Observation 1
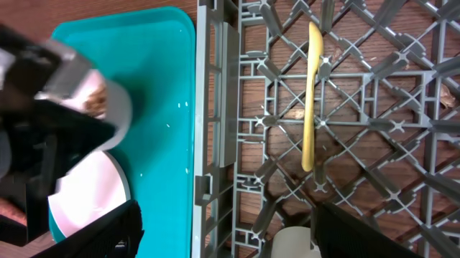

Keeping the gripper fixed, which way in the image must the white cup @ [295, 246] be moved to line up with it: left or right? left
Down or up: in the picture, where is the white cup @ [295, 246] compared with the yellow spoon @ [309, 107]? down
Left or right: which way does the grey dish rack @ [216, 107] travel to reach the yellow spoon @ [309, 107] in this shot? right
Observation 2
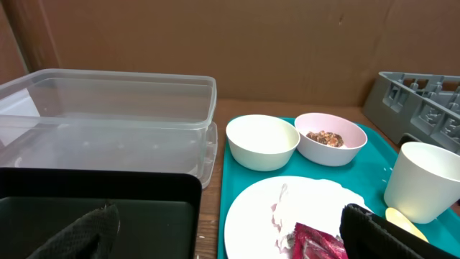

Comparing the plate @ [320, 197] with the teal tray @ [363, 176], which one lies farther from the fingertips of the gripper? the teal tray
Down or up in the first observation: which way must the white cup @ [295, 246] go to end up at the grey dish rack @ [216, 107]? up
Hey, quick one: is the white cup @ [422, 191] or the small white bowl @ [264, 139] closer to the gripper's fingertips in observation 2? the white cup
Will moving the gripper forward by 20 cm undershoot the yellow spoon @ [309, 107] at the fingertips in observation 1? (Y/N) N
